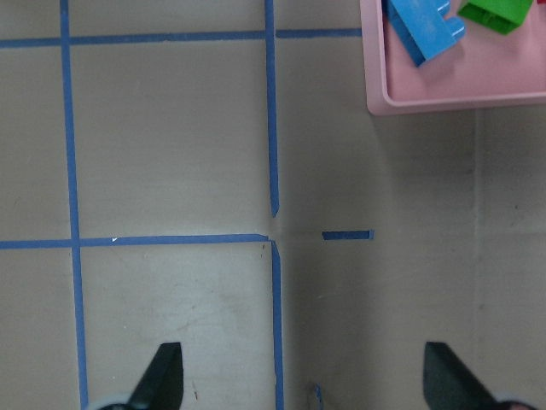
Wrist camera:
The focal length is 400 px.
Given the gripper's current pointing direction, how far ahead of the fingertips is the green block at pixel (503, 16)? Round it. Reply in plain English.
30 cm more.
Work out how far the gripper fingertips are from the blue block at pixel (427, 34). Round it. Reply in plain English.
It's 39 cm.
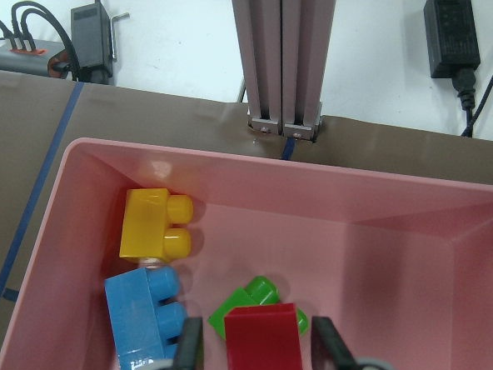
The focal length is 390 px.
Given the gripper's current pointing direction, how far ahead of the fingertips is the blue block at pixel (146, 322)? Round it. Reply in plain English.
15 cm more.
